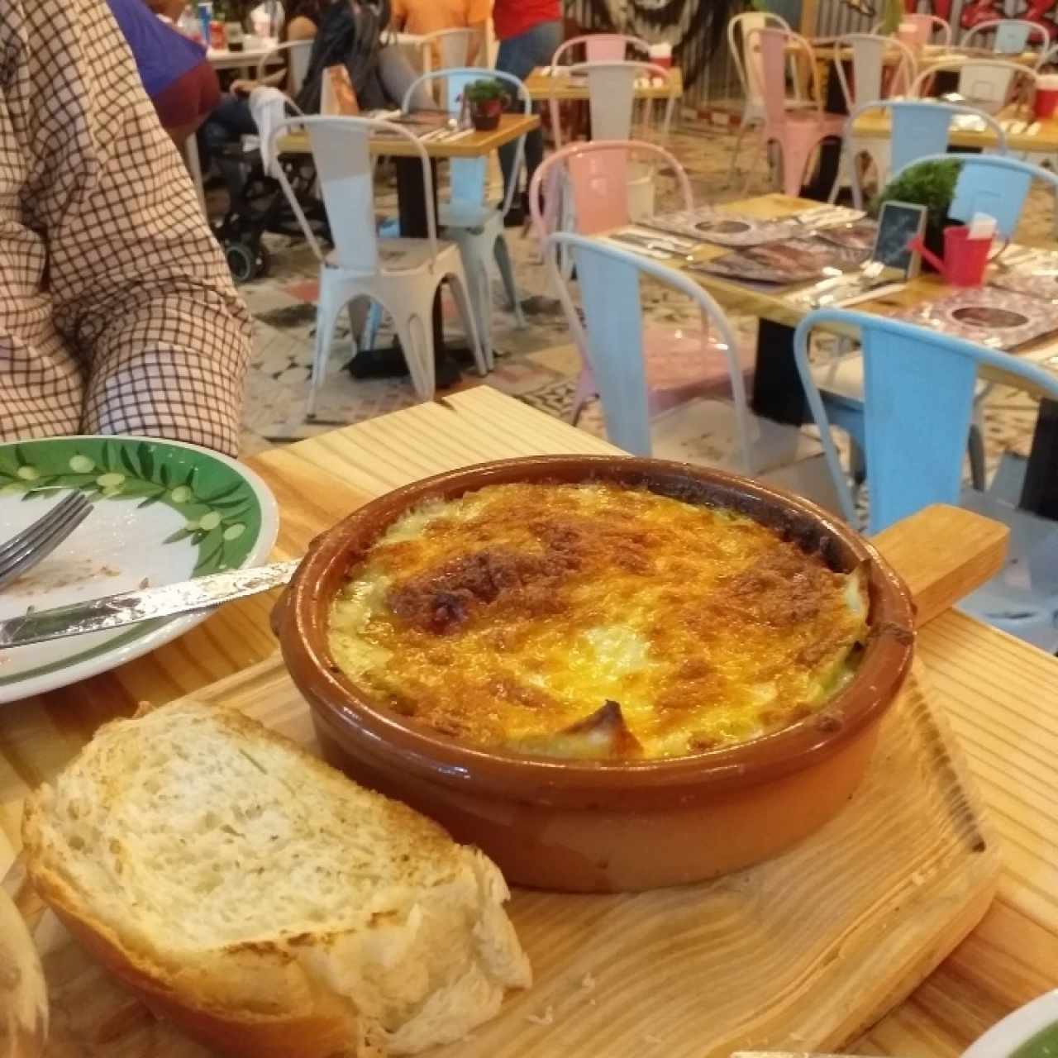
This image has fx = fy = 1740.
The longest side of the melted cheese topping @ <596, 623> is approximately 5.6 inches.
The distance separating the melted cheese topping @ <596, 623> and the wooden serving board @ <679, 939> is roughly 3.4 inches.
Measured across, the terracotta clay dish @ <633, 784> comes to 5.8 inches.
